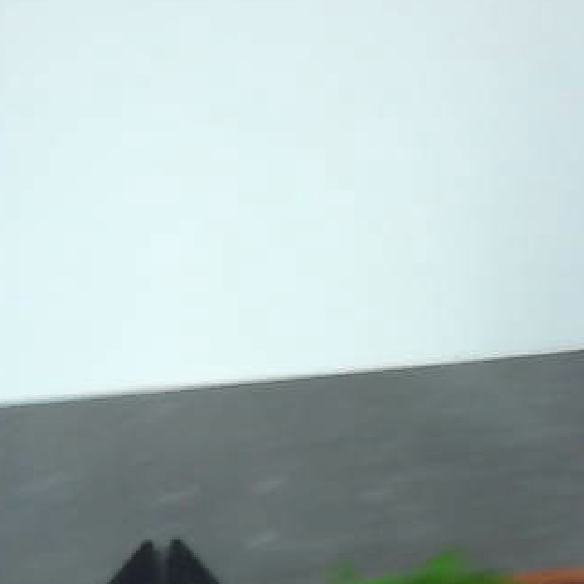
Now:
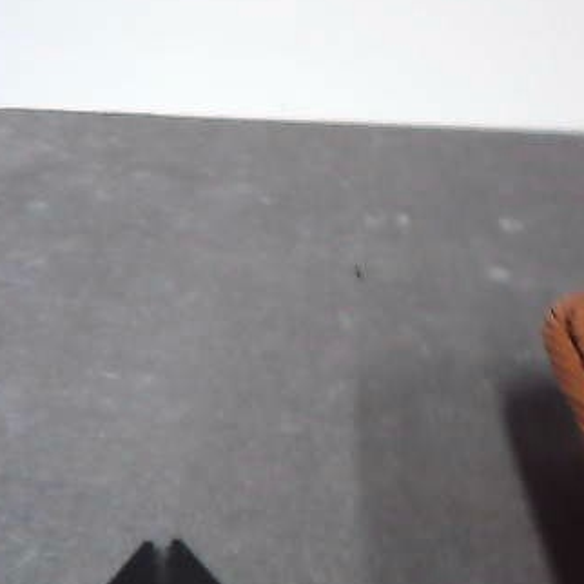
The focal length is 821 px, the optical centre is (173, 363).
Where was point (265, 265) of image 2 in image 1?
[79, 567]
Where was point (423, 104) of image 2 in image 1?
[193, 369]
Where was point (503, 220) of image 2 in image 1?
[265, 480]
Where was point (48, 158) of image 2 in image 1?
out of view
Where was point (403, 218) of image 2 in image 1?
[190, 491]
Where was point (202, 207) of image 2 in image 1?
[19, 510]
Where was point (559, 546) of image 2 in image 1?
out of view
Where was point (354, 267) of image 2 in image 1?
hidden
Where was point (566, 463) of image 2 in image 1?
out of view
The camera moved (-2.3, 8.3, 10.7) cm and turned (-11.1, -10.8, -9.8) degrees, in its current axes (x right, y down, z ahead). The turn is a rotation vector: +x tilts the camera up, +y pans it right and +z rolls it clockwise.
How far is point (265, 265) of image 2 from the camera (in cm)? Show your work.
Same point in image 1: (79, 567)
Lens distortion: small
Corrected for the turn = (79, 567) rotated by (11.1, 10.8, 9.8) degrees = (216, 398)
Parallax in y = 398 - 265 = 133 px
Pixels from centre = 398 - 363 = 35 px
Depth = (focal length * move down - pixels from centre * move ahead) / parallax = (821 * 8.3 - 35 * 10.7) / 133 = (6814.3 - 374.5) / 133 = 6439.8 / 133 = 48.4 cm
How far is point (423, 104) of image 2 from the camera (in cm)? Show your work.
Same point in image 1: (193, 369)
Lens distortion: small
Corrected for the turn = (193, 369) rotated by (11.1, 10.8, 9.8) degrees = (365, 224)
Parallax in y = 224 - 104 = 120 px
Pixels from centre = 224 - 363 = -139 px
Depth = (focal length * move down - pixels from centre * move ahead) / parallax = (821 * 8.3 - (-139) * 10.7) / 120 = (6814.3 - (-1487.3)) / 120 = 8301.6 / 120 = 69.2 cm
